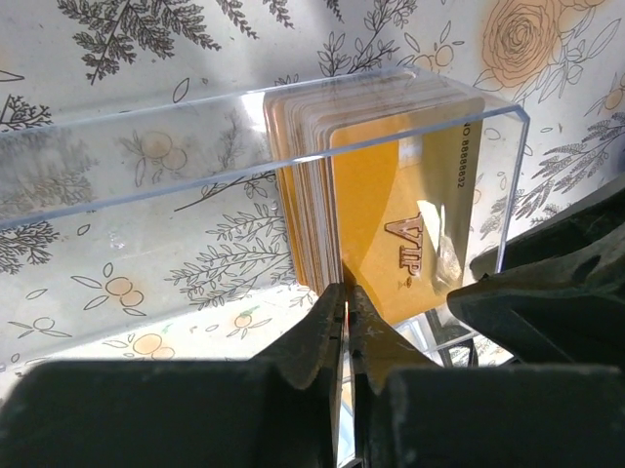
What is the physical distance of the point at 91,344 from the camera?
0.19 meters

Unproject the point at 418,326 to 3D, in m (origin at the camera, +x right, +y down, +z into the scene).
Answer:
(0.062, 0.054, 0.239)

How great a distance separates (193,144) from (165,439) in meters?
0.14

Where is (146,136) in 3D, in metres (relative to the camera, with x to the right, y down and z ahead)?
(-0.056, -0.034, 0.149)

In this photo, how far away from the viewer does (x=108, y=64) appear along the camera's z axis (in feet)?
0.44

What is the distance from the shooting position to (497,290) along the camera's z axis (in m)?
0.12

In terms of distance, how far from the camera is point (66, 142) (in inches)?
5.62

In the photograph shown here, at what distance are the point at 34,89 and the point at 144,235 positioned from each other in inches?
2.32

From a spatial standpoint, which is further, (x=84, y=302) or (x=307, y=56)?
(x=84, y=302)

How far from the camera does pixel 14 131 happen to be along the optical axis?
0.450 feet

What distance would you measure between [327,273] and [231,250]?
51 mm

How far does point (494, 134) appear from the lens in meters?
0.19

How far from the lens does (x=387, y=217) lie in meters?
0.14

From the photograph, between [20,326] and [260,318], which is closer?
[20,326]

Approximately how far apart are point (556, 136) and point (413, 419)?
0.22 metres

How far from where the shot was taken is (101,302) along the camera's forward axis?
17.8 centimetres

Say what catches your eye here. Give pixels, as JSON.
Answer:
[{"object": "clear plastic box", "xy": [131, 157]}]

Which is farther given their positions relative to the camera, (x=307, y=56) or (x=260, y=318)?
(x=260, y=318)
